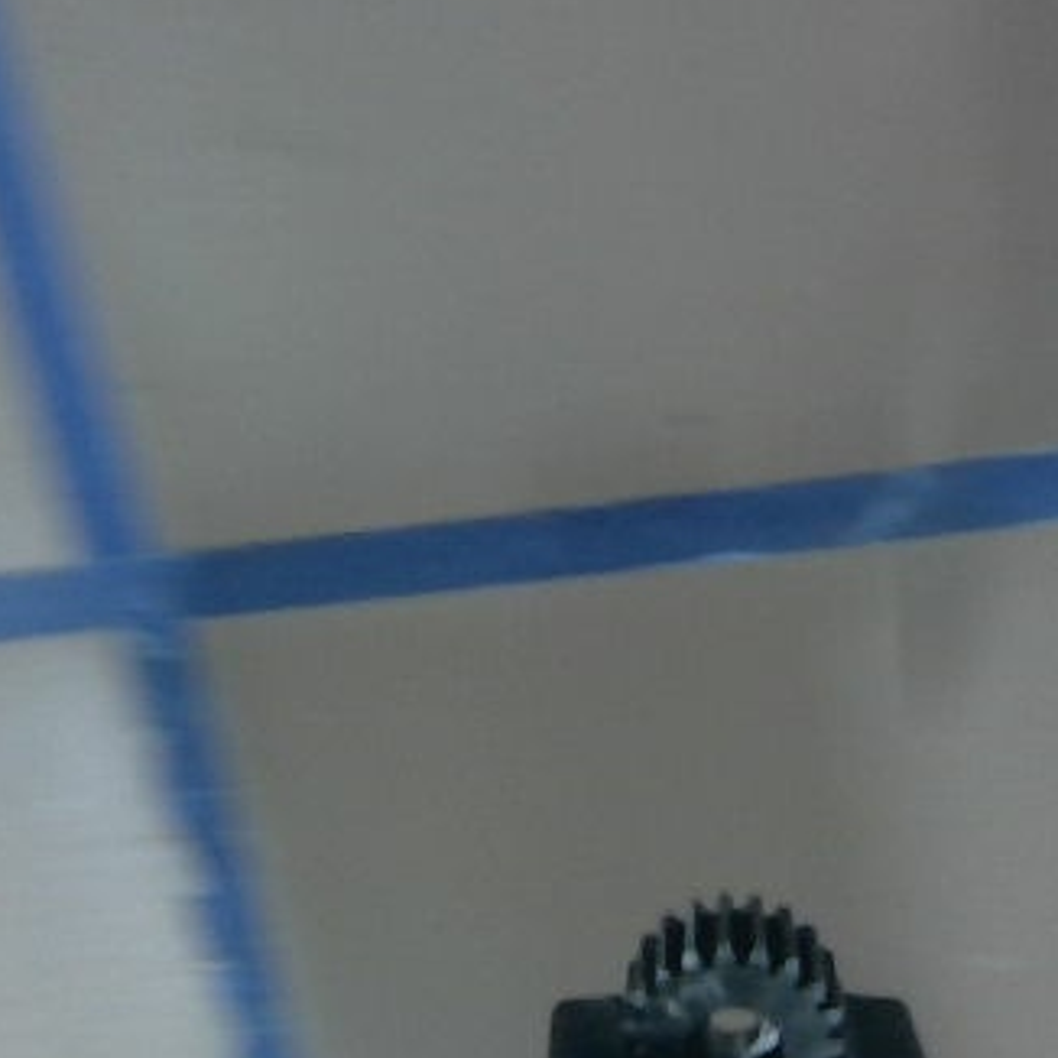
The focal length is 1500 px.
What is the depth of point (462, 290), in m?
0.194
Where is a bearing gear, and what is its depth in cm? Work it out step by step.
Pixel: (728, 991)
Edges: (630, 1029), (843, 1011)
Span in pixels = √((843 − 630)² + (1029 − 1011)²) = 214 px
Real span ≈ 2.1 cm
Distance from the camera = focal length × real span / span in pixels = 1500 × 2.1 / 214 = 14.7 cm
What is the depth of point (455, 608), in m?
0.208
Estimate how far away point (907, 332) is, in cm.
19.7
